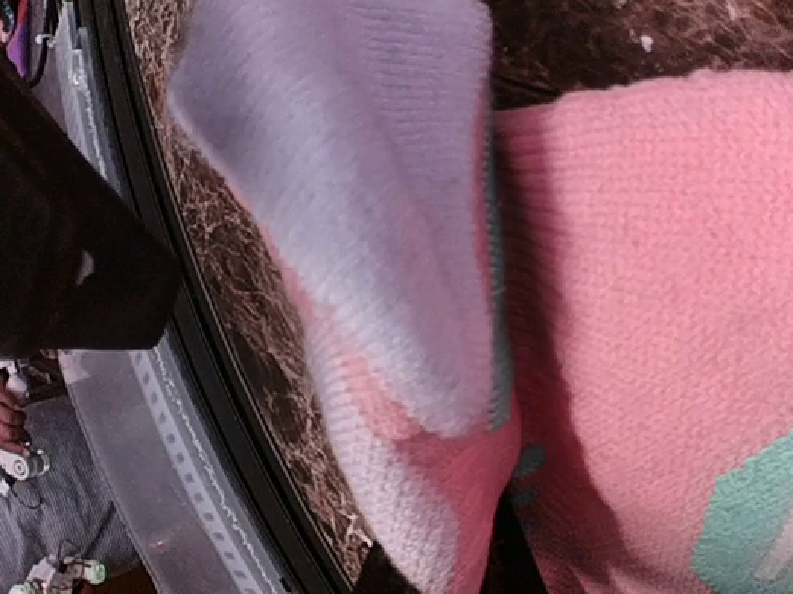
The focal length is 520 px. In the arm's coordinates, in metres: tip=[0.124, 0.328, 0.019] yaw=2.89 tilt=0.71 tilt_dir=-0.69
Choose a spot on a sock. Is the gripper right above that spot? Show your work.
Sock: pixel (329, 83)
Spot straight below the gripper: (480, 508)
Gap right in the image ≈ 0.013 m (as if seen from straight overhead; perspective puts the point's pixel left of the landing spot)
Gap up in the image ≈ 0.077 m
Image right, in the arm's axes = (cos(yaw), sin(yaw)) = (cos(2.89), sin(2.89)) = (-0.969, 0.249)
Image up, in the arm's axes = (-sin(yaw), cos(yaw)) = (-0.249, -0.969)
Move = gap right · image right + gap up · image up = 0.013 · (-0.969, 0.249) + 0.077 · (-0.249, -0.969) = (-0.032, -0.071) m
New position = tip + move = (0.124, 0.328) + (-0.032, -0.071) = (0.092, 0.257) m
Length of the move = √((-0.032)² + (-0.071)²) = 0.078 m
Lined up (within 0.02 m)? 0.078 ≥ 0.02, so no
